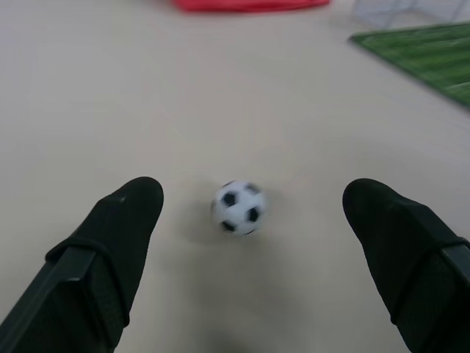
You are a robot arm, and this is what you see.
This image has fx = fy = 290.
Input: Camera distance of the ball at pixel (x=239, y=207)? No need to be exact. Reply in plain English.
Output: Roughly 12 centimetres from the viewpoint.
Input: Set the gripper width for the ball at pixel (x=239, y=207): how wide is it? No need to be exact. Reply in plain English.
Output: It measures about 2 centimetres.
